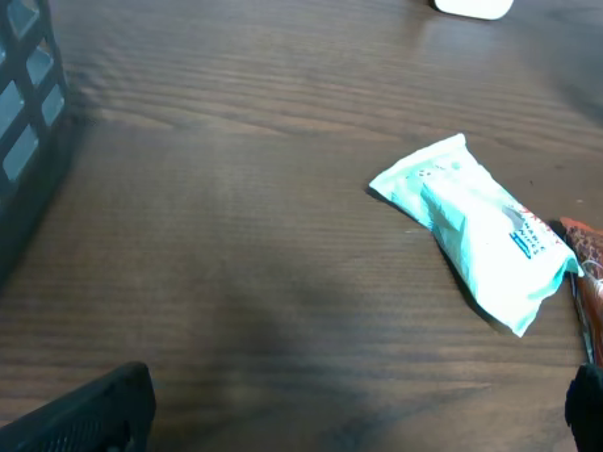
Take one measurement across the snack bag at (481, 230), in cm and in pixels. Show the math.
Physical span ~ 11.8 cm
Opposite edges: (409, 155), (544, 297)
Apparent span = sqrt((544 - 409)**2 + (297 - 155)**2) = 196 px
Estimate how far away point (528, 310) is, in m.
0.228
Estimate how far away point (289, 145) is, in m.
0.289
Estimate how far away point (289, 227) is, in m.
0.250
